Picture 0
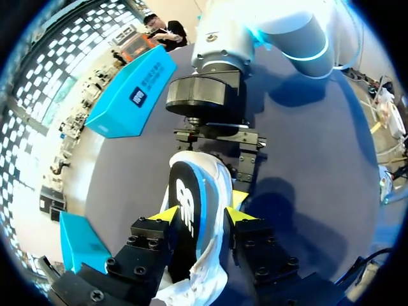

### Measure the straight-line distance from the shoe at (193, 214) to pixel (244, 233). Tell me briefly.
About 4.5 cm, straight-line.

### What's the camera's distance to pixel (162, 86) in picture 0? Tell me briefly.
Somewhere near 44.7 cm.

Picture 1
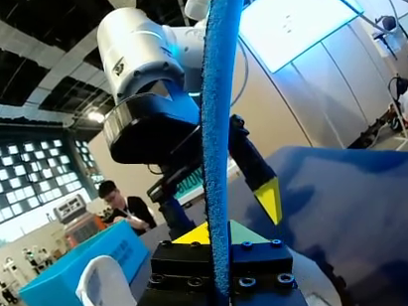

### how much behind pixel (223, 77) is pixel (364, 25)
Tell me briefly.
168.2 cm farther.

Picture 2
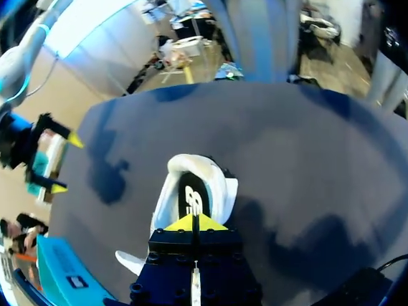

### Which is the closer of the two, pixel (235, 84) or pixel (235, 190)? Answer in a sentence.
That's pixel (235, 190).

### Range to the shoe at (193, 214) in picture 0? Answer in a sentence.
It's 10.1 cm away.

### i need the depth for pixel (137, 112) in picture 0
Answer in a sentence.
It's about 37.0 cm away.

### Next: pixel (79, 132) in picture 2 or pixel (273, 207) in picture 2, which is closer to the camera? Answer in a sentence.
Pretty sure it's pixel (273, 207) in picture 2.

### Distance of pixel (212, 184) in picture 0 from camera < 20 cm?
Yep

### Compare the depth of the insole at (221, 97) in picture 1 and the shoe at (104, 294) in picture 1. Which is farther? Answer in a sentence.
The more distant is the shoe.

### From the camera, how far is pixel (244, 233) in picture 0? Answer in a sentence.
The camera is 7.0 cm from pixel (244, 233) in picture 0.

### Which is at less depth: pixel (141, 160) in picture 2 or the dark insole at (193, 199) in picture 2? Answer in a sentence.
The dark insole at (193, 199) in picture 2 is closer.

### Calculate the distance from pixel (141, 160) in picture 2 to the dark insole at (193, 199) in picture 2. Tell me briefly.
Approximately 21.0 cm.

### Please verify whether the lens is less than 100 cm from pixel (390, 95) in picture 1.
Nope

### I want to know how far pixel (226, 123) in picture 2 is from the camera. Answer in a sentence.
I'd estimate 31.4 cm.

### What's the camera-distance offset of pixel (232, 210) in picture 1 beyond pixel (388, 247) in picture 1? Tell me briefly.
Something like 43.3 cm.

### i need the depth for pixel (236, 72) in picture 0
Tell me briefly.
Estimated at 13.3 cm.

